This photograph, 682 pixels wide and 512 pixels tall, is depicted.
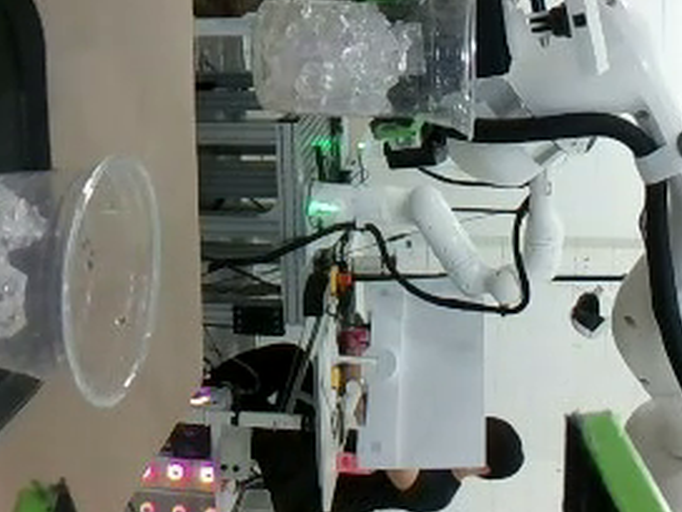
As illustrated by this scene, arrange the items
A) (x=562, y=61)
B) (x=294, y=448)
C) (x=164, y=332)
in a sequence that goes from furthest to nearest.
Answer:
(x=294, y=448) > (x=164, y=332) > (x=562, y=61)

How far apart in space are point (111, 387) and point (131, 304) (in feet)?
0.13

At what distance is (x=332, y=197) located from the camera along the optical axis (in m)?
2.66

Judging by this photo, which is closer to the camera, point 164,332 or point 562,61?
point 562,61

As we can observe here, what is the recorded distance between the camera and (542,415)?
414.7 cm

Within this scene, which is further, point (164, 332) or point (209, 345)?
point (209, 345)

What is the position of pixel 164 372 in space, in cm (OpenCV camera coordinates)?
(-17.6, 11.7, 88.4)

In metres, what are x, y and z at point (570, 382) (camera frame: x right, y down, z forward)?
(1.068, 0.592, 4.092)

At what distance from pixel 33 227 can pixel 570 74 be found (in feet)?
1.24

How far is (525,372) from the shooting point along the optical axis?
4108mm

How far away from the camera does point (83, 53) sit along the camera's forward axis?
63.7cm

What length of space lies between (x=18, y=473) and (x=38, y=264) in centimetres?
33.1

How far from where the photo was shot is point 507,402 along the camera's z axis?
415.3cm

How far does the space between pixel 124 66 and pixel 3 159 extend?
0.22 m

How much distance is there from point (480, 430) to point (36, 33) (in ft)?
7.33

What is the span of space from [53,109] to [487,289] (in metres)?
2.17

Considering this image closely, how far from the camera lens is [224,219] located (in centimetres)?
267.2

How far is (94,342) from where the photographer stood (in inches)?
13.03

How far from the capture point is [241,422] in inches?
113.47

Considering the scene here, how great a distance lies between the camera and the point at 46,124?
558 mm

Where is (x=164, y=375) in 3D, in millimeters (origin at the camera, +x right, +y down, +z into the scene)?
(-176, 120, 884)

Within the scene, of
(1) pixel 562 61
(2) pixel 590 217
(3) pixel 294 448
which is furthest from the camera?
(2) pixel 590 217
